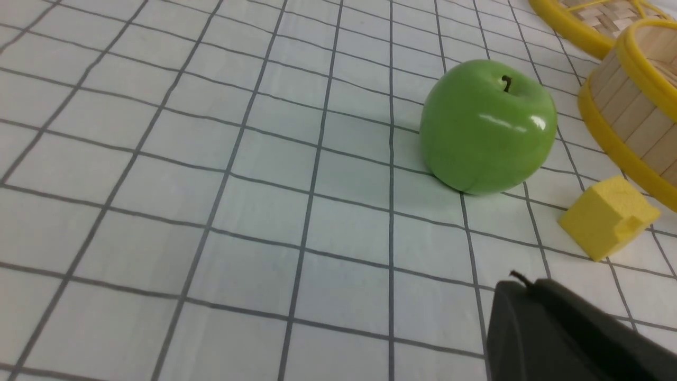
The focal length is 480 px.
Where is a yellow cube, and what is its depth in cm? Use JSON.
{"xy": [612, 213], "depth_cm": 28.4}
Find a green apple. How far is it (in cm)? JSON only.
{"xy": [490, 112], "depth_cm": 26.3}
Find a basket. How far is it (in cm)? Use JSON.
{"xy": [628, 90], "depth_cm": 37.3}
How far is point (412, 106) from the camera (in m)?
0.36
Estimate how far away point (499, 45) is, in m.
0.47
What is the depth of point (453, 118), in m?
0.27
